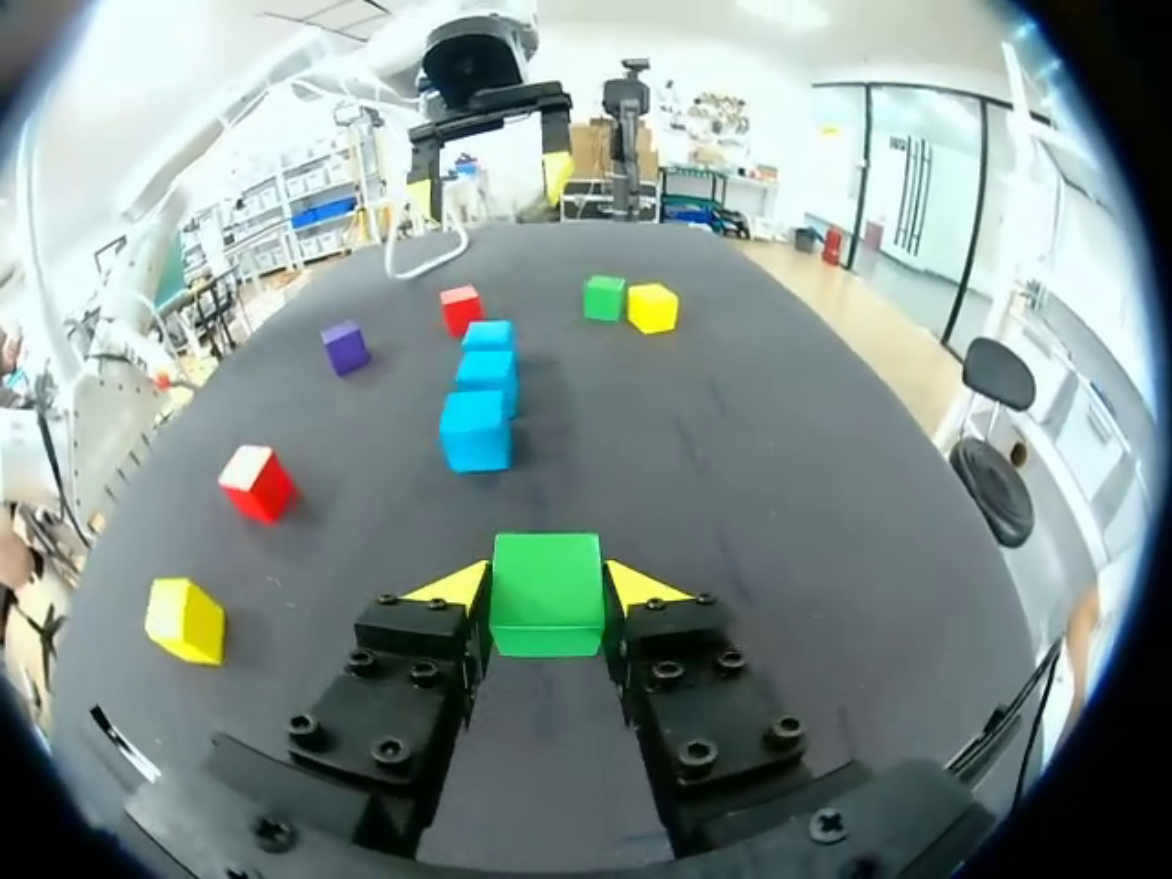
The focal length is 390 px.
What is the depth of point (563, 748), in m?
0.097
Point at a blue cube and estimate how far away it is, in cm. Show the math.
Pixel: (473, 422)
Edges: (475, 392), (475, 471)
Size in pixels = 471 − 392 = 79 px
True size ≈ 4.0 cm
Distance from the camera = focal length × true size / size in pixels = 390 × 4.0 / 79 = 19.7 cm
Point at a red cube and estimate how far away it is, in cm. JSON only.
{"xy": [253, 477], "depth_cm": 15.1}
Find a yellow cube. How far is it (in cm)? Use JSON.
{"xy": [652, 306], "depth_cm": 29.0}
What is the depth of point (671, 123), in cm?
315.4
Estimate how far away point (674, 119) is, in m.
3.124
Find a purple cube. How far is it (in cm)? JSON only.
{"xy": [348, 352], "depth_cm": 27.1}
